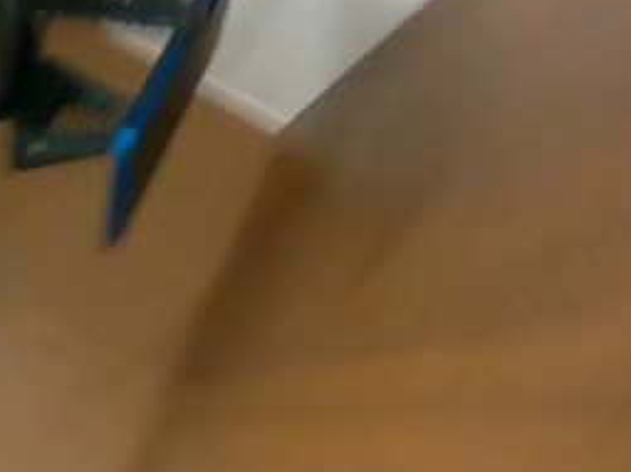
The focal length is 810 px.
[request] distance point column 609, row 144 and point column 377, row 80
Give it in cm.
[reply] 45.6
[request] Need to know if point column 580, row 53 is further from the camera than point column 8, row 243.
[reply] No
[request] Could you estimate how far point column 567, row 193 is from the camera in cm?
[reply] 42.5
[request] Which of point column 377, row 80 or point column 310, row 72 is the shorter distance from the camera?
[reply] point column 377, row 80
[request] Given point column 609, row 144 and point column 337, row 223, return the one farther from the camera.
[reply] point column 337, row 223
